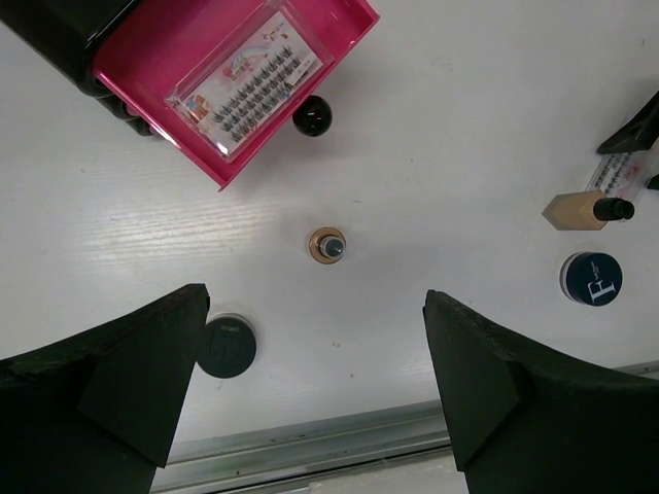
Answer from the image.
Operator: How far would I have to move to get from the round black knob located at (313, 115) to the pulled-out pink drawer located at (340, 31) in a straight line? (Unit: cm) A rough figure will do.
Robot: 8
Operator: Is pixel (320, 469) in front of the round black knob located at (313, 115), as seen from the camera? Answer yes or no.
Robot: No.
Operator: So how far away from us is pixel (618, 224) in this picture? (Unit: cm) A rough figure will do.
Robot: 50
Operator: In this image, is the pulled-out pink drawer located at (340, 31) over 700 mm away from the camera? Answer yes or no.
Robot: No.
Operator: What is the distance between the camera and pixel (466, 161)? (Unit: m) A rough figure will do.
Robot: 0.46
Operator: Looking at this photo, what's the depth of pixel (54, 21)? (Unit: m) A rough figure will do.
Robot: 0.23
